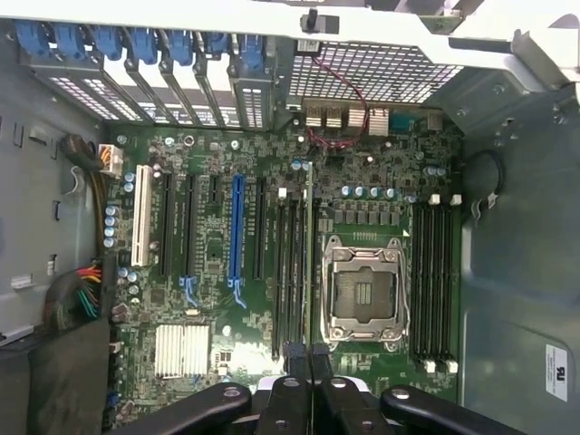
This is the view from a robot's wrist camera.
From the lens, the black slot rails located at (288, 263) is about 319 millimeters away.
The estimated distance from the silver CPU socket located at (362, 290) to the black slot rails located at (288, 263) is 71 millimeters.
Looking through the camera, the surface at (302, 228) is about 321 millimeters away.
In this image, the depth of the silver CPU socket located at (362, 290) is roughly 321 millimeters.
